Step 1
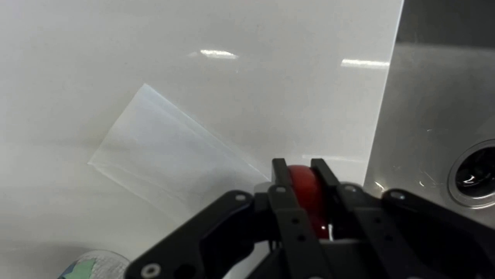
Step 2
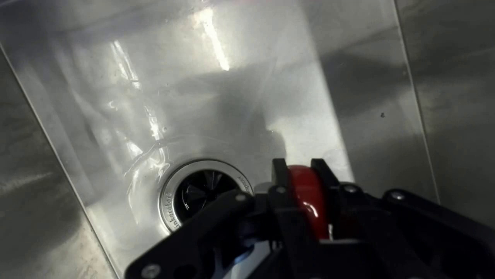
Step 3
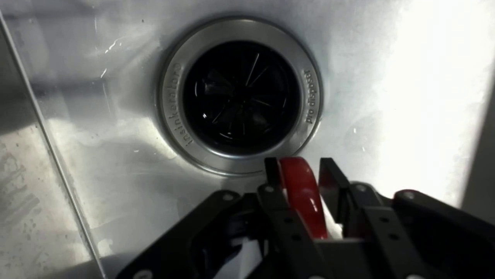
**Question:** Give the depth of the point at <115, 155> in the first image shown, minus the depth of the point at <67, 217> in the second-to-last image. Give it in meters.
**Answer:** -0.107 m.

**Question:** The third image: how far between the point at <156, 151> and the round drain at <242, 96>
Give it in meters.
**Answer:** 0.080 m.

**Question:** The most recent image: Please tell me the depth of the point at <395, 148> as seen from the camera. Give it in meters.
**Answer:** 0.225 m.

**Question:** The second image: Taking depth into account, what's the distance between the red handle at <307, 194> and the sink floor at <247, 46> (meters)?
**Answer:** 0.231 m.

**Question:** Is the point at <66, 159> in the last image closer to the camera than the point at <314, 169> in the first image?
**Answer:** No.

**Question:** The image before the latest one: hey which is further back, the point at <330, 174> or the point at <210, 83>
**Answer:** The point at <210, 83>.

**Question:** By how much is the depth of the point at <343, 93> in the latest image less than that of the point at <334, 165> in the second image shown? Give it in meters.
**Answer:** 0.144 m.

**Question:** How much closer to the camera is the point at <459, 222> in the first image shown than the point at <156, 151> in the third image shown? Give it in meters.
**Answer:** 0.122 m.

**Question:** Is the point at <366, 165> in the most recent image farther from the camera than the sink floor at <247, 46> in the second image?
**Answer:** No.

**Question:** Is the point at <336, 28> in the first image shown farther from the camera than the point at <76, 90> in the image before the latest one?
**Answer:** No.

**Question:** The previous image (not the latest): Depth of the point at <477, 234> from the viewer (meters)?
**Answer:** 0.096 m.

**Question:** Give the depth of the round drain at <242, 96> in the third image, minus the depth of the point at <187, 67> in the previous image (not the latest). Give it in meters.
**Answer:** -0.101 m.

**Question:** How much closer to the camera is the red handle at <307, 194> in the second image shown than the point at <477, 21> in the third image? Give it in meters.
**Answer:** 0.058 m.

